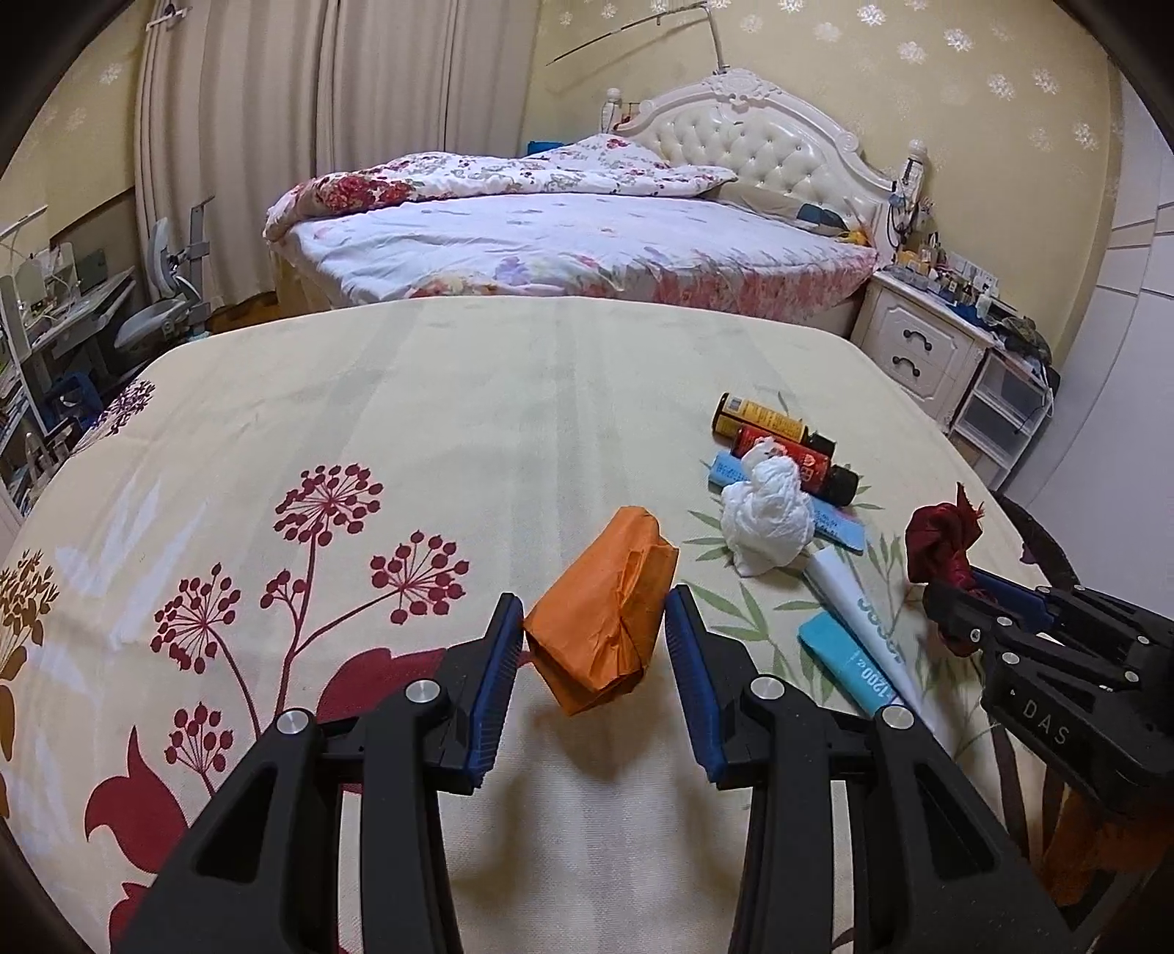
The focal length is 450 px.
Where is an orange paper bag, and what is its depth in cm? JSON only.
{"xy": [593, 630], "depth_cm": 10.7}
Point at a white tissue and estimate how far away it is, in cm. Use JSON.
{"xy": [768, 521], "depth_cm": 17.0}
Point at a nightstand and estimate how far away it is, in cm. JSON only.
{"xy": [907, 329], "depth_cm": 127.7}
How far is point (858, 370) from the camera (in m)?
0.353
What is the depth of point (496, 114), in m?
2.089
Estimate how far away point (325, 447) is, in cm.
21.2
